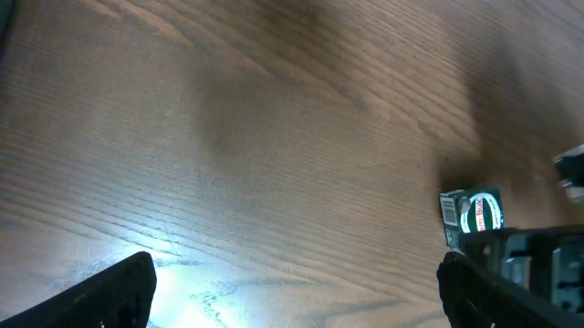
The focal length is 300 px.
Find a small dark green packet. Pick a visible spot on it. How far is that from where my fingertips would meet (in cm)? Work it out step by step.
Where the fingertips would meet: at (291, 269), depth ≈ 9.5 cm
Small dark green packet: at (471, 206), depth ≈ 31.0 cm
Ahead = object depth - fingertip depth = 31.0 - 9.5 = 21.5 cm
Right of the fingertips ≈ 18.8 cm
Down from the fingertips ≈ 1.0 cm
Total distance = √(ahead² + right² + down²) = √(21.5² + 18.8² + 1.0²) = 28.6 cm
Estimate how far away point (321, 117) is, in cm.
29.1
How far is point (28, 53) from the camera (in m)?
0.222
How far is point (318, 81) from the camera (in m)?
0.290
